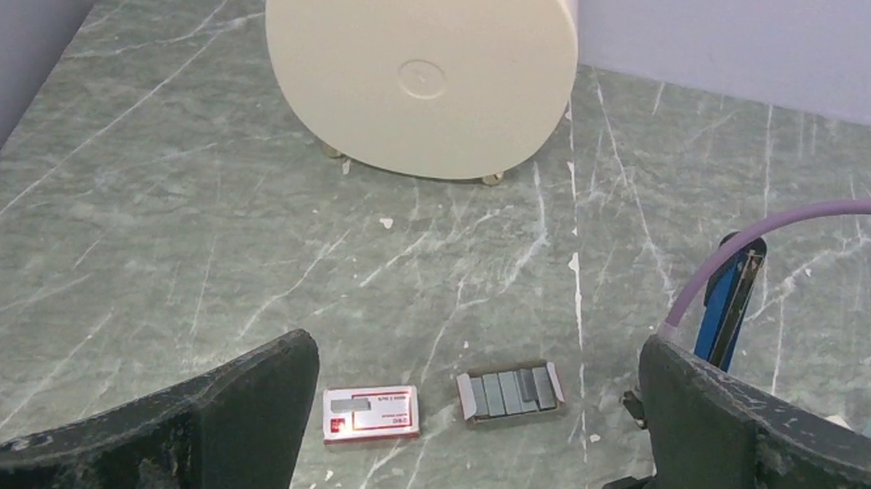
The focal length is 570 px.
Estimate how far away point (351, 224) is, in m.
0.505
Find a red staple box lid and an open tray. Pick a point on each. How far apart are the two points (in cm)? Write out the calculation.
Red staple box lid: at (370, 413), depth ~ 41.2 cm
Open tray: at (512, 392), depth ~ 45.3 cm
Offset in the image plane ~ 10.4 cm
Depth offset = 45.3 - 41.2 = 4.1 cm
Total distance = sqrt(offset in the image plane**2 + depth offset**2) = sqrt(10.4**2 + 4.1**2) = 11.2 cm
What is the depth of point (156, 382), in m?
0.406
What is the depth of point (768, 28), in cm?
63.6
